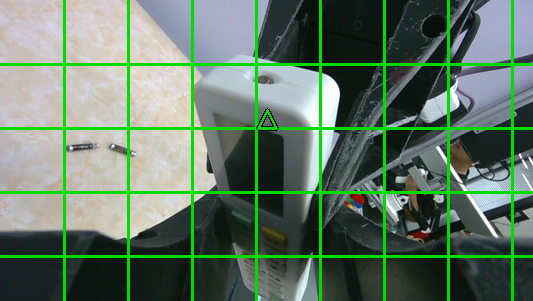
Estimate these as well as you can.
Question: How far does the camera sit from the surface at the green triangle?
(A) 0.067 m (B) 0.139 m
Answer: A

